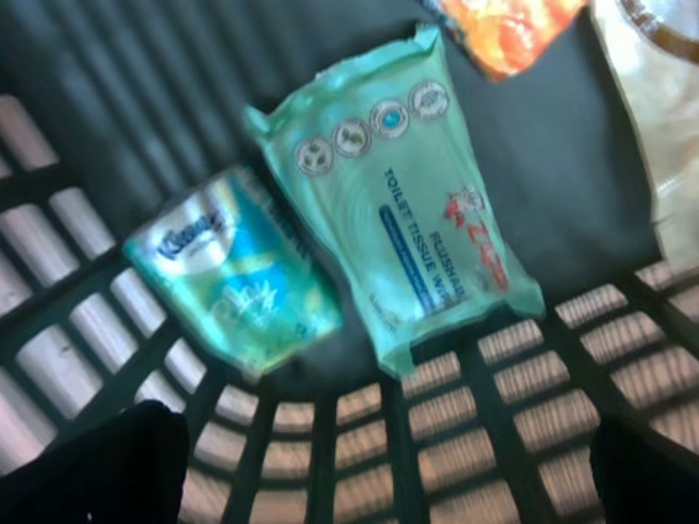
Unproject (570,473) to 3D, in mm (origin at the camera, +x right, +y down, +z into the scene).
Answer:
(67, 65, 138)

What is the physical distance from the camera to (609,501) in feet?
0.280

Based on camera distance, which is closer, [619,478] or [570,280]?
[619,478]

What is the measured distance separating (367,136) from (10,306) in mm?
121

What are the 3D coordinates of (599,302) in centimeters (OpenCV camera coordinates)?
(10.1, 1.6, 18.3)

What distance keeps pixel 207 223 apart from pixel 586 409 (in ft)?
0.481

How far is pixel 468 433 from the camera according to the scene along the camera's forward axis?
165mm

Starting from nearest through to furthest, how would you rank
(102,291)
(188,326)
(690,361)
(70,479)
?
(70,479), (690,361), (102,291), (188,326)

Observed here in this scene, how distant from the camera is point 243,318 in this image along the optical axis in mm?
187

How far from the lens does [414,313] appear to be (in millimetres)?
187

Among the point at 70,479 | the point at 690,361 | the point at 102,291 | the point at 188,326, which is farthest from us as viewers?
the point at 188,326

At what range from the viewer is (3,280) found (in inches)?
5.63

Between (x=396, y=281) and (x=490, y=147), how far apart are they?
6.7cm

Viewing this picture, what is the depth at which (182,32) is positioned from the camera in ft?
0.593

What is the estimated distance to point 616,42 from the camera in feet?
0.487

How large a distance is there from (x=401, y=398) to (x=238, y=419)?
0.223 ft

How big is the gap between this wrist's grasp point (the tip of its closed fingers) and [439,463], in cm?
7.9

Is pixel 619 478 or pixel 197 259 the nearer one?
pixel 619 478

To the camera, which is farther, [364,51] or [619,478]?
[364,51]

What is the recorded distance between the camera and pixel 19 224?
6.11 inches

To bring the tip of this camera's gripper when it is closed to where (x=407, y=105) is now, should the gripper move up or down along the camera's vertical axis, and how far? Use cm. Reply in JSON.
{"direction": "up", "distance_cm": 8.9}

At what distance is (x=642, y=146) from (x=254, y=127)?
14.1 centimetres

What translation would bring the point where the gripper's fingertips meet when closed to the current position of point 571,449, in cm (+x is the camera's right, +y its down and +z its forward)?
(6.4, 2.5, 4.9)

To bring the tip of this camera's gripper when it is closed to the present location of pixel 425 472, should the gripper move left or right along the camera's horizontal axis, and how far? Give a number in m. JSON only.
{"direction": "right", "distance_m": 0.020}

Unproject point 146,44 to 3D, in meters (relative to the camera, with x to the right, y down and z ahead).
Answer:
(-0.076, -0.081, 0.182)

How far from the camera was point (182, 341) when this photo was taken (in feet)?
0.648
